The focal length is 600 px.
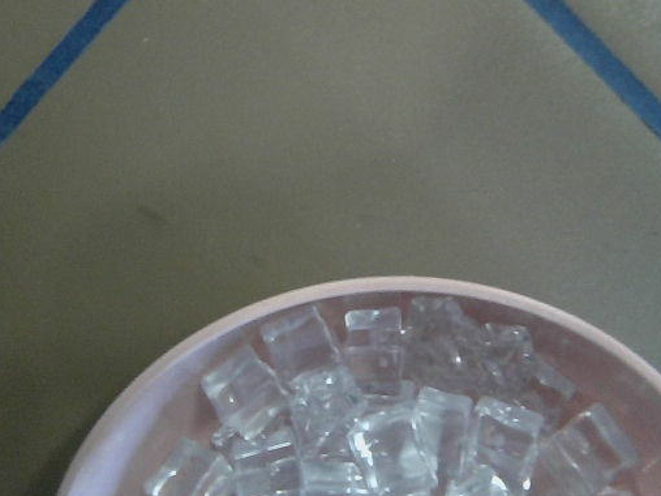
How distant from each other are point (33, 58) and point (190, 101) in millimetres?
68

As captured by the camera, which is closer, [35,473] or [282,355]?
[282,355]

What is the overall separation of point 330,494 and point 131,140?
0.527 feet

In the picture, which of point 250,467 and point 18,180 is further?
point 18,180

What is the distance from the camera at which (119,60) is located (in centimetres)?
25.1

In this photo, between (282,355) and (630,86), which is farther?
(630,86)

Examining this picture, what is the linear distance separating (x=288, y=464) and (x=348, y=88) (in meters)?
0.146

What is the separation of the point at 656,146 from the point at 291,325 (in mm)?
165

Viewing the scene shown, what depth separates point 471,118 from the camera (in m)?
0.244

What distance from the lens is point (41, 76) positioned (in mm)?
254

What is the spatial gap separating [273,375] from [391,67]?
0.427 feet

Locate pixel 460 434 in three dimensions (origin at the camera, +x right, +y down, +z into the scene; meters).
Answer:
(0.044, 0.062, 0.200)

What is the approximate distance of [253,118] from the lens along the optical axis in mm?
250

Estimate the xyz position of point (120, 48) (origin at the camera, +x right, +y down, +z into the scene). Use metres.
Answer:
(-0.086, -0.082, 0.251)

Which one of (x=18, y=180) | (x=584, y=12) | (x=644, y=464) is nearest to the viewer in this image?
(x=644, y=464)

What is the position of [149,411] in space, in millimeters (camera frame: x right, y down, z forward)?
(-56, 50, 188)

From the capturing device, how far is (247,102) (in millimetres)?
250

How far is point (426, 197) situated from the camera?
24.9 centimetres

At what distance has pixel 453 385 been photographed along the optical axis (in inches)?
8.02

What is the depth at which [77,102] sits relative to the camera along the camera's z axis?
254 millimetres

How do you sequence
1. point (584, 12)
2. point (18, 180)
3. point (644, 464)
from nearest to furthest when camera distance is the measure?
point (644, 464) → point (584, 12) → point (18, 180)

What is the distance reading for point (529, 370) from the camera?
20.2 centimetres

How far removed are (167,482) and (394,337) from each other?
0.314ft
